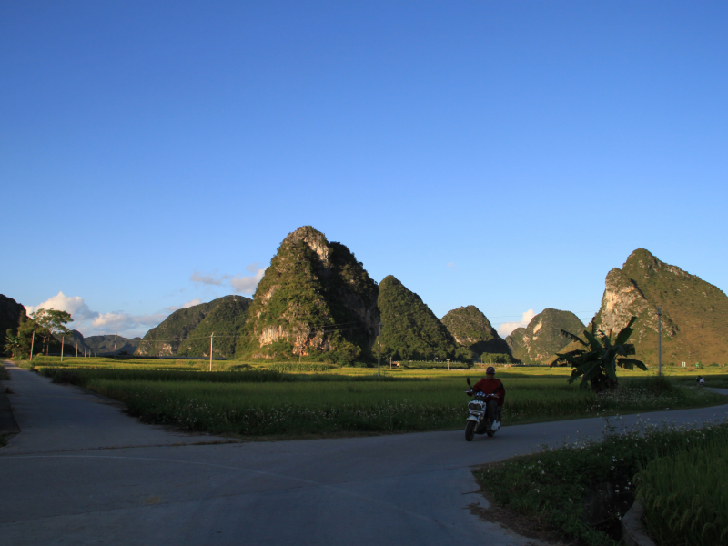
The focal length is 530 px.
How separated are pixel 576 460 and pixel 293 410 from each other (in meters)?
6.63

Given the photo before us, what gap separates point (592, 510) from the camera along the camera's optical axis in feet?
18.8

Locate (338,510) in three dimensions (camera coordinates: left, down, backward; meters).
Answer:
(0.22, 2.07, -4.58)

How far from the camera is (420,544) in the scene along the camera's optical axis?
3.86m

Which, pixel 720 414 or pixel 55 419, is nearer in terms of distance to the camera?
pixel 55 419

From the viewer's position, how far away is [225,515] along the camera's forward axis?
4.37 metres

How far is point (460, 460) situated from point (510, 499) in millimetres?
2260

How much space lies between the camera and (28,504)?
4601 mm

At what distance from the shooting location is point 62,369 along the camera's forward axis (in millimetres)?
33689

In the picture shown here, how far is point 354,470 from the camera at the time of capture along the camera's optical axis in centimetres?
643

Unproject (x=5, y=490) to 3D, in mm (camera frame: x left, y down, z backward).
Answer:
(3402, 2069, -5095)

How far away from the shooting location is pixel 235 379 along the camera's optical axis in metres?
29.2

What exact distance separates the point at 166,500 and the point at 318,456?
9.52ft

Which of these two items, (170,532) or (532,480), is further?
(532,480)

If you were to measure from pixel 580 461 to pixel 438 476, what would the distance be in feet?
5.44

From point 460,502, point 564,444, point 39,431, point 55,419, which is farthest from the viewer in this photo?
point 55,419

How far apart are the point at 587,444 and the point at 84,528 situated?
6190 mm

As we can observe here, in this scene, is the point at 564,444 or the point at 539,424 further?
the point at 539,424

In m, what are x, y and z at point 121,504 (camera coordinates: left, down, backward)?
(2.12, 2.03, -4.67)

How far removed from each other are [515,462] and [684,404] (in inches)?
625

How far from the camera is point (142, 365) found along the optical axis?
49.7 metres

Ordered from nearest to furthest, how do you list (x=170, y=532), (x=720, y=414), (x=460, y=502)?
1. (x=170, y=532)
2. (x=460, y=502)
3. (x=720, y=414)

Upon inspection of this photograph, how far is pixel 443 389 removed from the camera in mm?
20145
